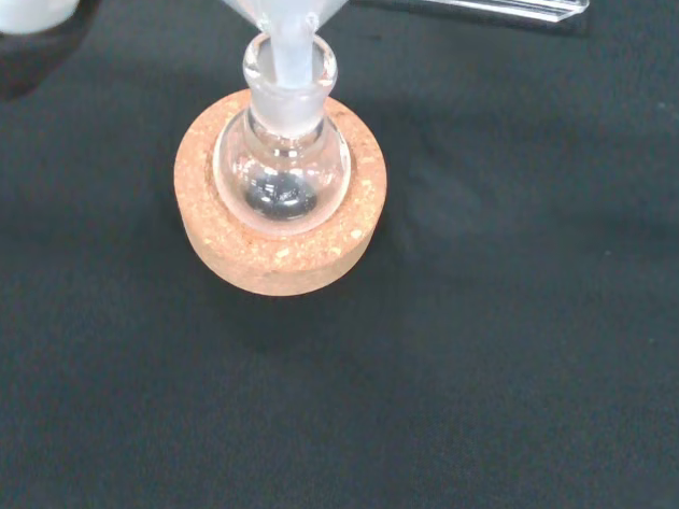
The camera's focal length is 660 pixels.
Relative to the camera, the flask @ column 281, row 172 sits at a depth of 22 cm.
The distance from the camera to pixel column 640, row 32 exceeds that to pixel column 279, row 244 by 9 cm.
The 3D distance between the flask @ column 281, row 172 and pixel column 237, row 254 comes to 3 cm.
